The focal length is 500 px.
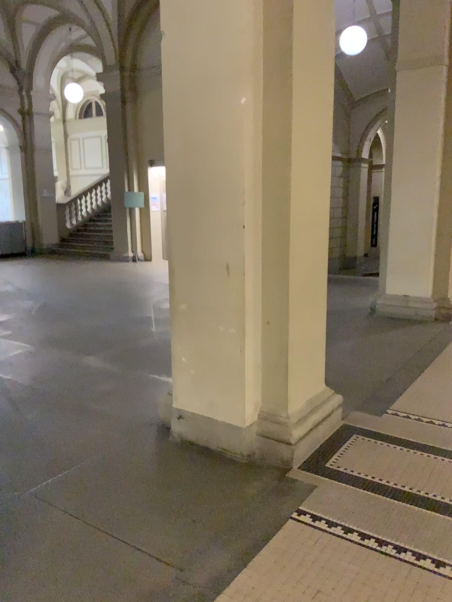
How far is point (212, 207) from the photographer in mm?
2850

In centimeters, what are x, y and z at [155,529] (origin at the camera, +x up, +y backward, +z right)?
(-108, -237, -34)

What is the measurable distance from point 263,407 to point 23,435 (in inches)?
63.7

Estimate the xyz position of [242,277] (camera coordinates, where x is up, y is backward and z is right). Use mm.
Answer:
(122, -2818, 87)

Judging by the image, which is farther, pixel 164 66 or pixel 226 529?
pixel 164 66

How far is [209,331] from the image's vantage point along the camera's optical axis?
9.84 feet

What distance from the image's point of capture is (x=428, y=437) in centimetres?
322

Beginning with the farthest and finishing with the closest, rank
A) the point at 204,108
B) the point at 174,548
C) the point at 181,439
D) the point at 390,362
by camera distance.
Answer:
the point at 390,362, the point at 181,439, the point at 204,108, the point at 174,548

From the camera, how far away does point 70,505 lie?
256 centimetres

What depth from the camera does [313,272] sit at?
3078 mm

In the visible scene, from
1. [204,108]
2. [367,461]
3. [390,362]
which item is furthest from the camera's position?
[390,362]

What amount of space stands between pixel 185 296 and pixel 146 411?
1127 mm

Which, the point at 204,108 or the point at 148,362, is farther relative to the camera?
the point at 148,362

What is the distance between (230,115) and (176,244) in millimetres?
809

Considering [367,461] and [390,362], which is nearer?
[367,461]

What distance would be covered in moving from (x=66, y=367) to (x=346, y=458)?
9.19 ft

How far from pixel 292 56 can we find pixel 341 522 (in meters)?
2.42

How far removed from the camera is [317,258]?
10.1 feet

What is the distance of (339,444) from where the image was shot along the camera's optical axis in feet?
10.3

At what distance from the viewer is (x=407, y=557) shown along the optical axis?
216cm

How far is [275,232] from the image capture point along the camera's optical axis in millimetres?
2895

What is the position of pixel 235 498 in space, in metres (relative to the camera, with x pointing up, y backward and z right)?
(-1.03, -2.60, 0.04)

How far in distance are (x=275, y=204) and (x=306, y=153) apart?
0.36 meters
